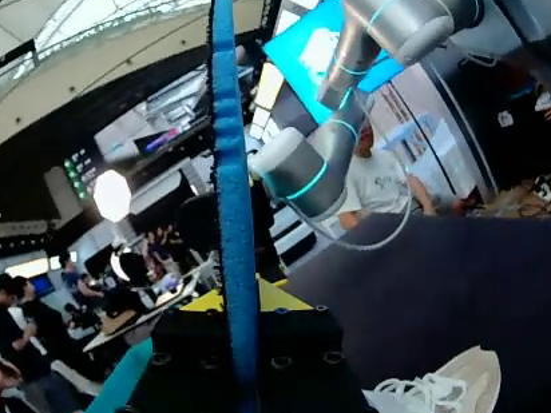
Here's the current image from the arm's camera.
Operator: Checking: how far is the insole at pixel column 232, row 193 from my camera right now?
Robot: 6.6 cm
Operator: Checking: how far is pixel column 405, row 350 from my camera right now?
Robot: 37.3 cm
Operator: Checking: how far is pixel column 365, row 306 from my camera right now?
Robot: 56.4 cm
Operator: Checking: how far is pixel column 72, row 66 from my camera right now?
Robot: 388.9 cm
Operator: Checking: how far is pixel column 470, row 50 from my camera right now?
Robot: 48.0 cm
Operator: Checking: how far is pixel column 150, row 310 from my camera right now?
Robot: 196.6 cm
